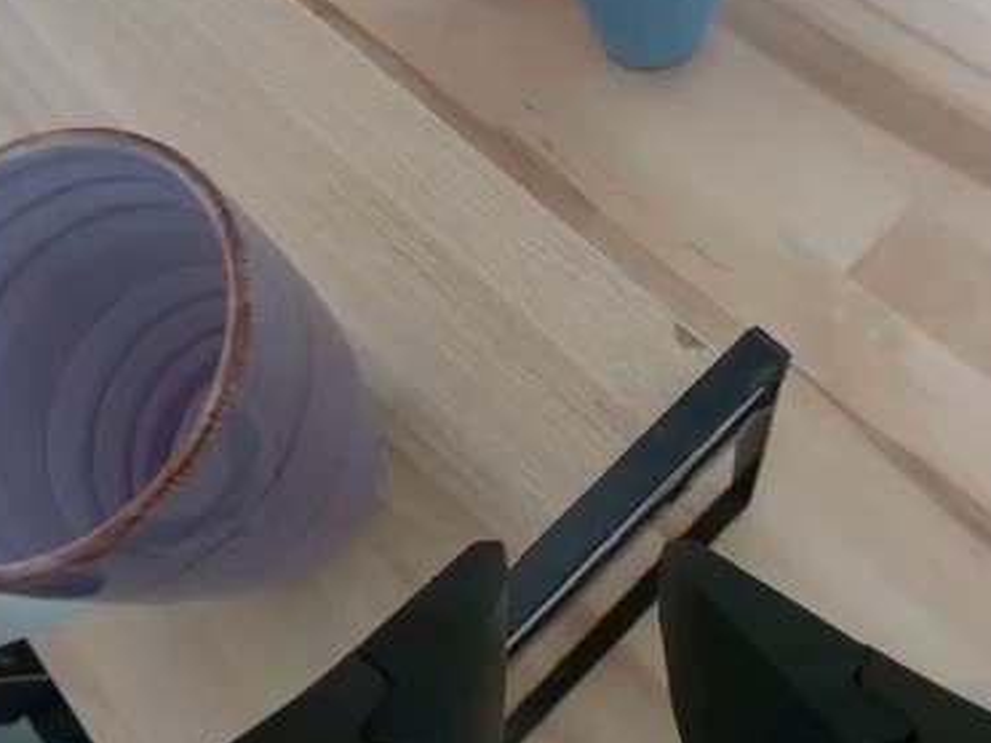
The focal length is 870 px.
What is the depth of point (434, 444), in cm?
23.8
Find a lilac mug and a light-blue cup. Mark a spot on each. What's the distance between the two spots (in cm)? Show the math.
Lilac mug: at (102, 431), depth ≈ 21.2 cm
Light-blue cup: at (642, 33), depth ≈ 38.8 cm
Offset in the image plane ≈ 23.8 cm
Depth offset = 38.8 - 21.2 = 17.6 cm
Distance = √(offset in the image plane² + depth offset²) = √(23.8² + 17.6²) = 29.6 cm
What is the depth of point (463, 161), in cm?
26.0
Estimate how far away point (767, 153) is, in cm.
40.1
